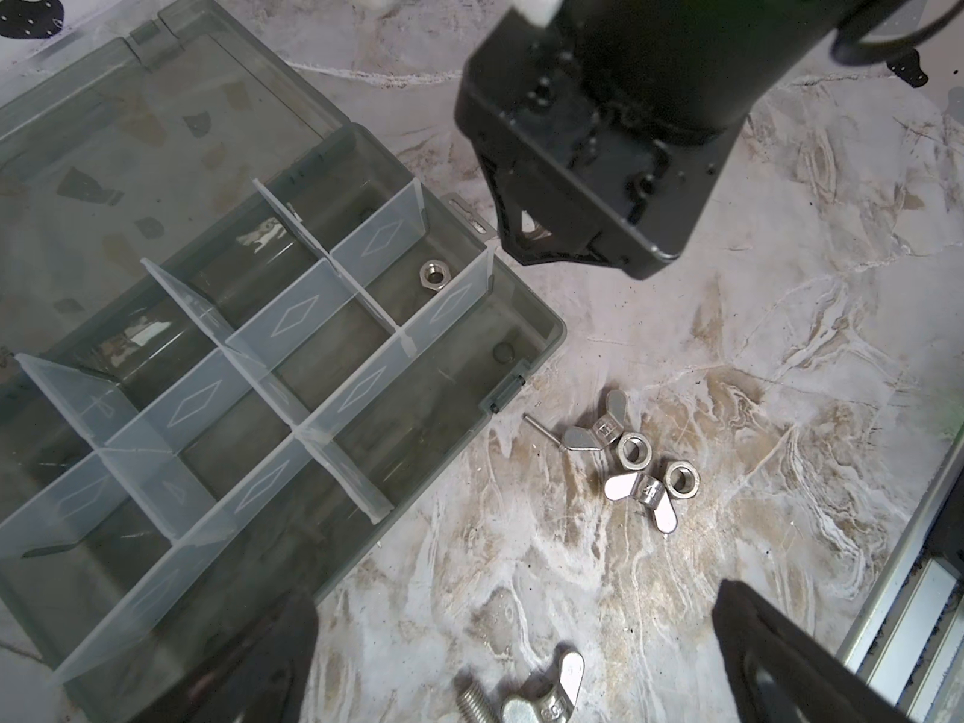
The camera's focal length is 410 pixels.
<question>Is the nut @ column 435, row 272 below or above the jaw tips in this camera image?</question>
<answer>above</answer>
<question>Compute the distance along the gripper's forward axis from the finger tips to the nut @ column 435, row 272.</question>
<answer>24.2 centimeters</answer>
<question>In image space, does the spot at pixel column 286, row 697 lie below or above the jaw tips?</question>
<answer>below</answer>
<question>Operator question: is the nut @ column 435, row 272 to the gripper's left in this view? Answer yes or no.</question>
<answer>yes</answer>
